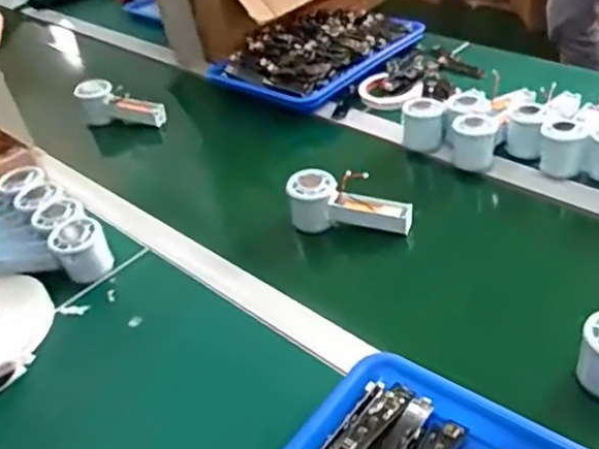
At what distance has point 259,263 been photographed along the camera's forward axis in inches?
59.40

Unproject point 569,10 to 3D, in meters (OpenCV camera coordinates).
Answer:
(0.794, -0.629, 1.795)

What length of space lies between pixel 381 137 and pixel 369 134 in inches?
1.01

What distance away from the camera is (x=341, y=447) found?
0.538 m

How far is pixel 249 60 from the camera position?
1.134m

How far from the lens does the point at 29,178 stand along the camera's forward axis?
91.6 cm

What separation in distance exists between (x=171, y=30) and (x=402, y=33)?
43.5 centimetres

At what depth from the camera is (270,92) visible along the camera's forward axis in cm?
108.9

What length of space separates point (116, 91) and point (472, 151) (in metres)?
0.623

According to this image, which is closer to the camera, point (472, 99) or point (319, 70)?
point (472, 99)

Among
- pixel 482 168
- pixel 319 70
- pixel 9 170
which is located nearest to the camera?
pixel 482 168

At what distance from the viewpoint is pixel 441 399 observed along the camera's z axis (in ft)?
1.863

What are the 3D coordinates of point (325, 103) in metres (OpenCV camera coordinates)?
(0.045, -0.197, 1.050)

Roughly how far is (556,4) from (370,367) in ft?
5.168

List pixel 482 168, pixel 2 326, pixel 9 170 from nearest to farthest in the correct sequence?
pixel 2 326 → pixel 482 168 → pixel 9 170

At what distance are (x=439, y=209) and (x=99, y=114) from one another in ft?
1.958

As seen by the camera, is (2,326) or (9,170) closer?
(2,326)

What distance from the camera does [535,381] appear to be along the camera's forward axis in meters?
0.943

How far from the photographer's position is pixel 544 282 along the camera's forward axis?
909 mm

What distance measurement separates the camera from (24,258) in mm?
819

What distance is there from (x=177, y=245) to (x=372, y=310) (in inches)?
12.52

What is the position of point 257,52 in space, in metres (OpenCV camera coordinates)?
(-0.069, -0.301, 1.137)

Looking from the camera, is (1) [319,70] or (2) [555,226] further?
(1) [319,70]
